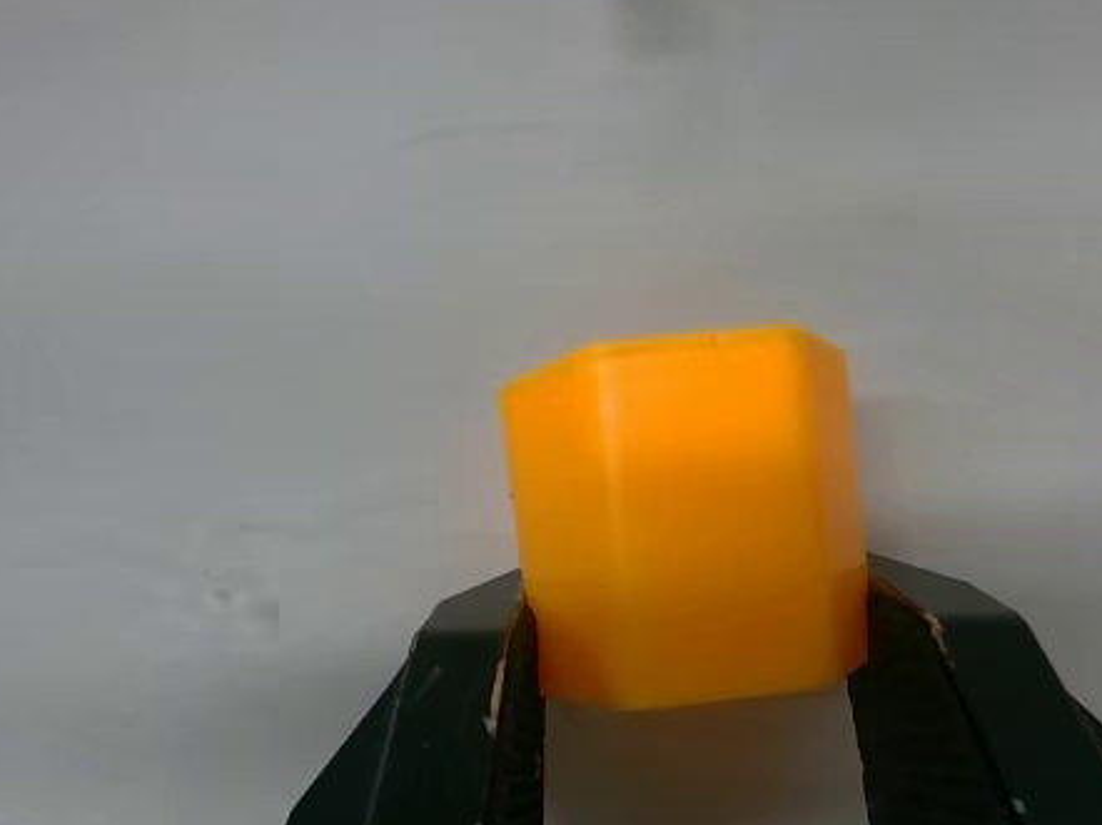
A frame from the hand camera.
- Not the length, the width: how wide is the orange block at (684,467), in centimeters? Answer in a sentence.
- It's about 3.0cm across.
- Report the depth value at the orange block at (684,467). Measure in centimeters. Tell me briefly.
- Estimated at 7.8cm.
